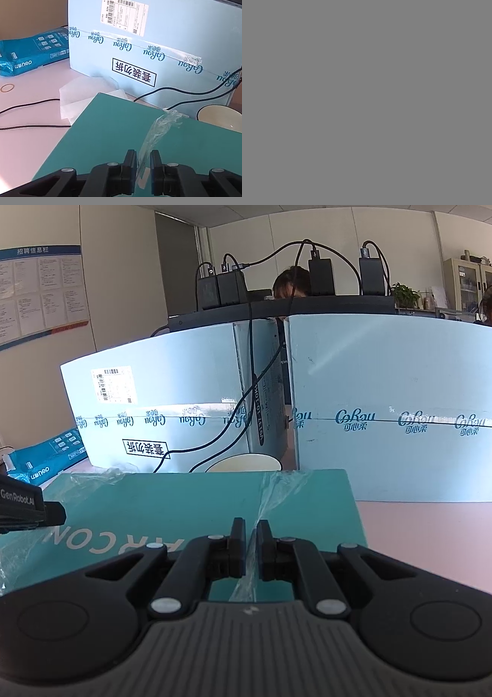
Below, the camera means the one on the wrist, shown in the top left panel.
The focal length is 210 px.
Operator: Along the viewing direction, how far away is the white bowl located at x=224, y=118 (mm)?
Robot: approximately 380 mm
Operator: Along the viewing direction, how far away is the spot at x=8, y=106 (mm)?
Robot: approximately 479 mm
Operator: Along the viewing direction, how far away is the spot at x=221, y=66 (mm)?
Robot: approximately 358 mm
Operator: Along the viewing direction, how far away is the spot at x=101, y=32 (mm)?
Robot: approximately 508 mm
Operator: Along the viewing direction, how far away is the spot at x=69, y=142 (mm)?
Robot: approximately 186 mm
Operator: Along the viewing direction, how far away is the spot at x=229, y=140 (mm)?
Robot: approximately 197 mm
